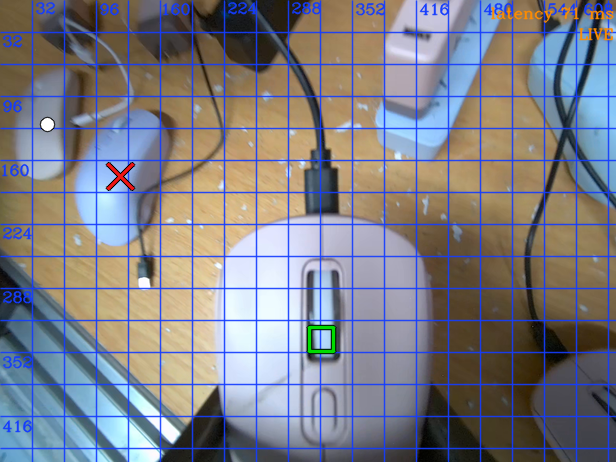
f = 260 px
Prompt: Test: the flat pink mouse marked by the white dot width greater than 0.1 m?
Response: No

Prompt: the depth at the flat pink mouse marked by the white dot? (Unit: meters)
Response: 0.242 m

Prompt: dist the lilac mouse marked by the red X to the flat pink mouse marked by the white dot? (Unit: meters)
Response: 0.123 m

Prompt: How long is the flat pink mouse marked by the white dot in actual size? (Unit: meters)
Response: 0.104 m

